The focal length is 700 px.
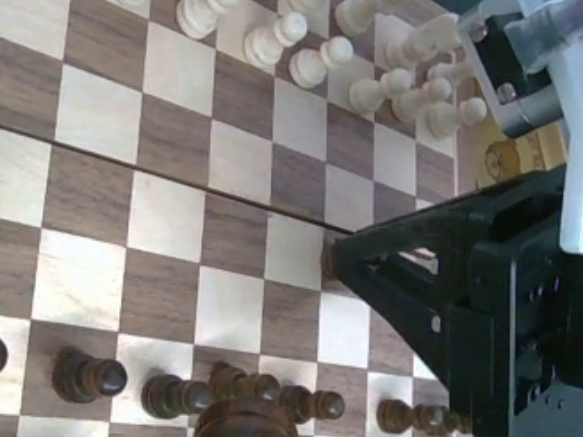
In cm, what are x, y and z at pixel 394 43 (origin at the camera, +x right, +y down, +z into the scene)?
(5.0, -8.4, 35.6)

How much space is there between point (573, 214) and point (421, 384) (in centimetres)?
15.1

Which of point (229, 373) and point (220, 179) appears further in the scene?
point (220, 179)

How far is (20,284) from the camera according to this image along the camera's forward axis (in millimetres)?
212

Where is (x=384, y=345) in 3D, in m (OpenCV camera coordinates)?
(0.042, 0.057, 0.315)

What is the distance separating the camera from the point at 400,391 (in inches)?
12.48

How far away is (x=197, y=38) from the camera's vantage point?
0.913 ft

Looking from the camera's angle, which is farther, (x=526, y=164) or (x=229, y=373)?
(x=526, y=164)

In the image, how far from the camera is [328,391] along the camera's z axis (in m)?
0.275

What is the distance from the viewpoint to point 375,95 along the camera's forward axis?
327mm

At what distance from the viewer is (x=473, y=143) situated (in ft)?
1.297

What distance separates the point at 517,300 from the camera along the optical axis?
0.191 meters

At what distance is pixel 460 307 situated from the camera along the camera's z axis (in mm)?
205

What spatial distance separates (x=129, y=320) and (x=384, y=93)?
16.0 centimetres

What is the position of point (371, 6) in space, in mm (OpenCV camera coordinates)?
(35, -94, 327)

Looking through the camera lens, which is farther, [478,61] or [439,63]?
[439,63]

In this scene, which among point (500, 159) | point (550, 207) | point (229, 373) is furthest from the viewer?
point (500, 159)

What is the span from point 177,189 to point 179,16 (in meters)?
0.067

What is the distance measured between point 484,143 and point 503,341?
0.250 meters

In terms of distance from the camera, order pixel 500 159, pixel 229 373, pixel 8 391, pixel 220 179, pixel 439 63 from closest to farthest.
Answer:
1. pixel 8 391
2. pixel 229 373
3. pixel 220 179
4. pixel 439 63
5. pixel 500 159

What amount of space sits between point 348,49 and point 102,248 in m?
0.133

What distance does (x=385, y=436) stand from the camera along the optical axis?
12.01 inches

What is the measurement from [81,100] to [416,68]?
0.631 feet
